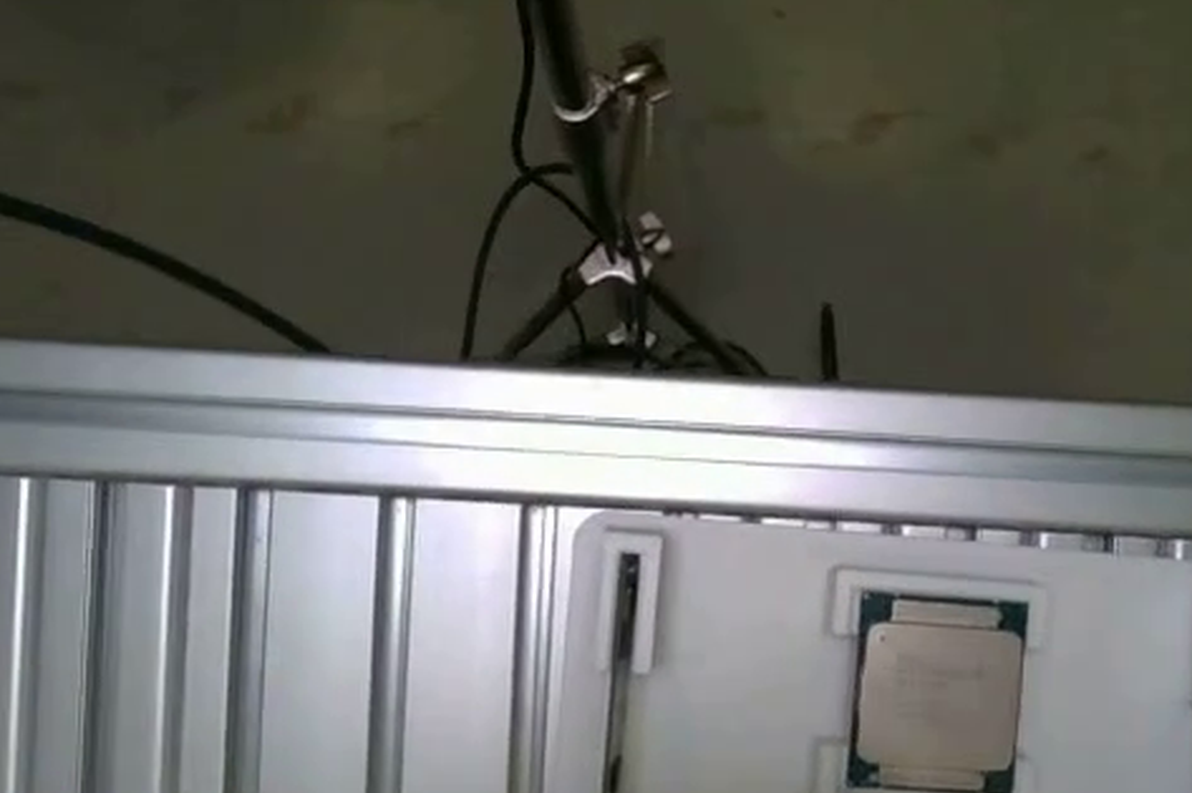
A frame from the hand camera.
Operator: Hey, how wide's the square silver processor chip in centimetres? Format: JSON
Robot: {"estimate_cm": 4.1}
